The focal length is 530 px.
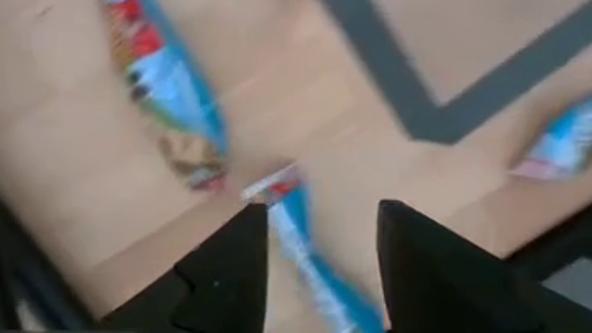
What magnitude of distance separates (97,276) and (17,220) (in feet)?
0.187

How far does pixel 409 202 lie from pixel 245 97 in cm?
12.6

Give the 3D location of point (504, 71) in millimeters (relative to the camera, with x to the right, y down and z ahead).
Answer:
(127, -59, 332)

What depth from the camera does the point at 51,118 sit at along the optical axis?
28.3cm

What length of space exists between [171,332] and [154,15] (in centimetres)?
23.8

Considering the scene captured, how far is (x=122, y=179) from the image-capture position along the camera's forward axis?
0.301m

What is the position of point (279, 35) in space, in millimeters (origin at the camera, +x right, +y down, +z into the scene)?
(-10, -75, 298)

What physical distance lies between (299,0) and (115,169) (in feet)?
0.466

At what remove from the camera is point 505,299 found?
0.223ft

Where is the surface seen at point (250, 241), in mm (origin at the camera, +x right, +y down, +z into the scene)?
(-8, 12, 86)

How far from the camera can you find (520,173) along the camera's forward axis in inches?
13.67

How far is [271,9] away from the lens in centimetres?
29.3

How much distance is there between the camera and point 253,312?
0.284 feet

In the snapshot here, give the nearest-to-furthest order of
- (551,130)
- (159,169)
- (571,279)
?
(159,169) → (551,130) → (571,279)

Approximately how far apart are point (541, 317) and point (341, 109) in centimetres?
26.0

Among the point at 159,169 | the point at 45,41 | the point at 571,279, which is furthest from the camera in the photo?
the point at 571,279

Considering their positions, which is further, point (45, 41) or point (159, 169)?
point (159, 169)

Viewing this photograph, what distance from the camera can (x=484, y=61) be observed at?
32.8 cm

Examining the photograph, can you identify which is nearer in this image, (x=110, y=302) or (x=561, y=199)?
(x=110, y=302)

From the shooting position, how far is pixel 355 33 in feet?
1.003

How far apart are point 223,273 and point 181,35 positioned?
23.6 centimetres

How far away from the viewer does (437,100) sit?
0.328 metres
